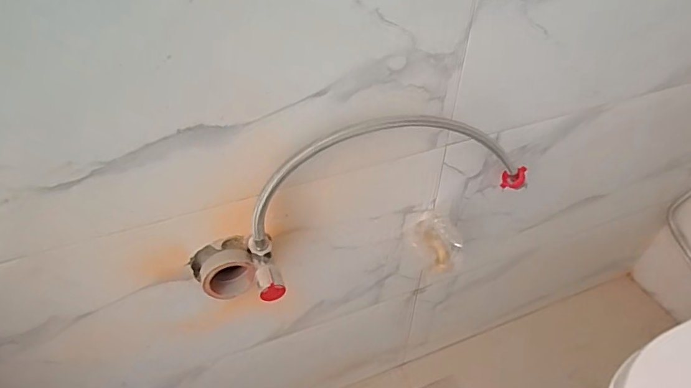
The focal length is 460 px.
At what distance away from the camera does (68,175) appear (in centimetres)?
39.4

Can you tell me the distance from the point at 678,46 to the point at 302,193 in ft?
1.88

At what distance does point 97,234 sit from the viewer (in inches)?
18.47

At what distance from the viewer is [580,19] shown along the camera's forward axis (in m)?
0.53

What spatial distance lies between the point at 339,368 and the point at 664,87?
2.295ft

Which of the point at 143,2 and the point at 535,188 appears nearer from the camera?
the point at 143,2

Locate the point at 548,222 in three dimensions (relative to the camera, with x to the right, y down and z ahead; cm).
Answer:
(36.0, 5.0, 82.5)

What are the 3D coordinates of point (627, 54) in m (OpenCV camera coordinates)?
(0.378, -0.187, 0.622)

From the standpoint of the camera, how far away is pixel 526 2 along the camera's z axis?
46.9 centimetres

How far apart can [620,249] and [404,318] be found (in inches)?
21.61

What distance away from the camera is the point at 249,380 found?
75.7cm

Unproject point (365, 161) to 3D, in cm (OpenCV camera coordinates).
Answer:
(2.3, -3.7, 53.4)

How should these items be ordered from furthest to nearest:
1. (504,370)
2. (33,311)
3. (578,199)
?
(504,370) > (578,199) > (33,311)

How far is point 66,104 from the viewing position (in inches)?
13.89

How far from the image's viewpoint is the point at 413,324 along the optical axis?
86.3 cm

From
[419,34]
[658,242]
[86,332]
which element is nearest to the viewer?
[419,34]

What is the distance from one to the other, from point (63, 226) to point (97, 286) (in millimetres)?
102

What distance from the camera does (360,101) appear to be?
46.9 centimetres

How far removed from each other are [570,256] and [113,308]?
835mm

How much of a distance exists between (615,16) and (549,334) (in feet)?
2.31

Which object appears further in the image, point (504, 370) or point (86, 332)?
point (504, 370)

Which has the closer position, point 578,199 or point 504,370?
point 578,199

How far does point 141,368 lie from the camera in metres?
0.64
